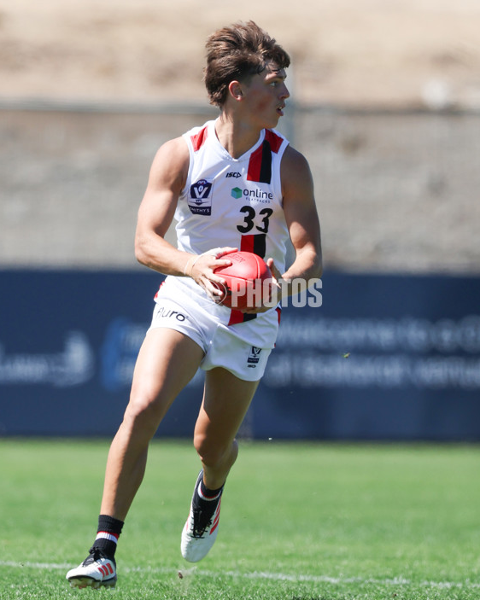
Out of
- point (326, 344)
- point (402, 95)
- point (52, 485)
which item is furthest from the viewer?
point (402, 95)

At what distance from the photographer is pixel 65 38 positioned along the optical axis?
53050mm

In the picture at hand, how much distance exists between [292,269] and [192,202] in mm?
661

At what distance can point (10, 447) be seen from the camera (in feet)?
81.2

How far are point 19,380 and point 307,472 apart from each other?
17.2ft

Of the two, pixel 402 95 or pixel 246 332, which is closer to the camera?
pixel 246 332

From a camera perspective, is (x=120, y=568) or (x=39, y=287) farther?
(x=39, y=287)

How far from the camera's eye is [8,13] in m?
54.2

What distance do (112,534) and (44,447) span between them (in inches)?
629

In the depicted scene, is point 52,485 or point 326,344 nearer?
point 52,485

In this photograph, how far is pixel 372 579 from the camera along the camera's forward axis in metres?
10.9

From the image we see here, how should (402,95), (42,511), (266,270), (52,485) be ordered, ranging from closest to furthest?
1. (266,270)
2. (42,511)
3. (52,485)
4. (402,95)

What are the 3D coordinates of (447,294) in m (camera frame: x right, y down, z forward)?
(2.70, -0.07, 26.49)

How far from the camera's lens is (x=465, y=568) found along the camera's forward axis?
11.7 metres

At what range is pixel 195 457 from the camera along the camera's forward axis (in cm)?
2376

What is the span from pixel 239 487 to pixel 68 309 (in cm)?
726

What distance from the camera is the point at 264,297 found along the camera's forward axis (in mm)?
9359

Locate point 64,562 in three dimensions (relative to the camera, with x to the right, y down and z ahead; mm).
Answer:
(-978, 1462, 11406)

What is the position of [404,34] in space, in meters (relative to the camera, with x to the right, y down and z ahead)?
(4.46, -7.21, 55.46)

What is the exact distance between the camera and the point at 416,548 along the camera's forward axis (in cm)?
1321

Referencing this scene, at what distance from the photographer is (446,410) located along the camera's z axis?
25.9 meters

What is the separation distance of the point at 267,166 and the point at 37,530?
15.0ft

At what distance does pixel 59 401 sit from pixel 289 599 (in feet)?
53.1
